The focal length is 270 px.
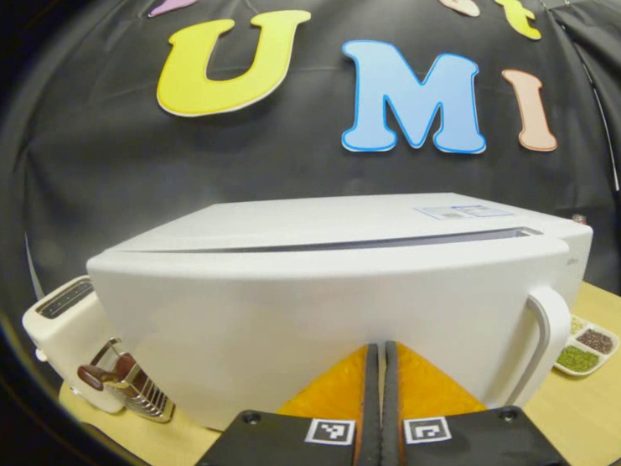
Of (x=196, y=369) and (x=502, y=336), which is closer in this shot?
(x=502, y=336)

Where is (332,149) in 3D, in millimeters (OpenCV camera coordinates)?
(38, -191, 519)

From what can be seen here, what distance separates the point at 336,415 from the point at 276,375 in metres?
0.081

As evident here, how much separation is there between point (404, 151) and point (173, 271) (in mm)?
532

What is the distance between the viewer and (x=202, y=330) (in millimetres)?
143

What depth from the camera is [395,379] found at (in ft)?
0.320

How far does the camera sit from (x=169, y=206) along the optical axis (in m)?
0.502

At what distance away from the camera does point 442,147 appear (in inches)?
20.70

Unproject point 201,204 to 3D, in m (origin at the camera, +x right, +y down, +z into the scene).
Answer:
(-0.224, -0.060, 0.511)

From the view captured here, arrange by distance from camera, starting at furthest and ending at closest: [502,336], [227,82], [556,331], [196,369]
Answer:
[227,82]
[196,369]
[502,336]
[556,331]

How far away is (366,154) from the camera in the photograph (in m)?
0.527

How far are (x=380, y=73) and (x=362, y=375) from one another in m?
0.616

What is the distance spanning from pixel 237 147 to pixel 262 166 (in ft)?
0.227

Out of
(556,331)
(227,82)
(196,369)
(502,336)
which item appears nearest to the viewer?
(556,331)

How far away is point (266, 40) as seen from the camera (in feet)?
1.481

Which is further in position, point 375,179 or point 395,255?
point 375,179

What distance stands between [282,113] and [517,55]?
30.33 inches

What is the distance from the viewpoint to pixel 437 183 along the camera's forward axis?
1.782 ft

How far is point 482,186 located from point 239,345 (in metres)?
0.639

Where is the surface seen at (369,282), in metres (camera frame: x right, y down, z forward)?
(0.028, 0.028, 0.126)

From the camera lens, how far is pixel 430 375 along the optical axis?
97 millimetres

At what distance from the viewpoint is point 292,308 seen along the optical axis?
0.436ft

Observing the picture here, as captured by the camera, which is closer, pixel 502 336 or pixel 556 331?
pixel 556 331
